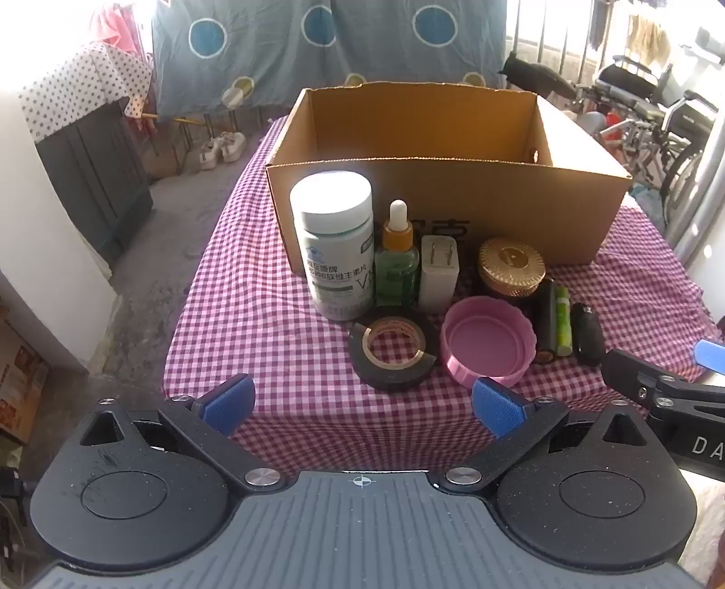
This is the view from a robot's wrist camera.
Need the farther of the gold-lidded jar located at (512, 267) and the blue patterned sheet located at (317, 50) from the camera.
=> The blue patterned sheet is farther.
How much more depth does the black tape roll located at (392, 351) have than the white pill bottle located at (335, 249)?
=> 3.3cm behind.
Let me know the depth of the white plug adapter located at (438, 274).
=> Looks like 22.6cm.
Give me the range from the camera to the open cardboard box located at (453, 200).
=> 23.0cm.
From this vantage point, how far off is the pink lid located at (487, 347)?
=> The pink lid located at (487, 347) sits about 23.0cm away.
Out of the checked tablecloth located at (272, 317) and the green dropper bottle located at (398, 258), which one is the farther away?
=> Farther: the checked tablecloth
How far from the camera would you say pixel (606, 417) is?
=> Roughly 7.3cm from the viewpoint.
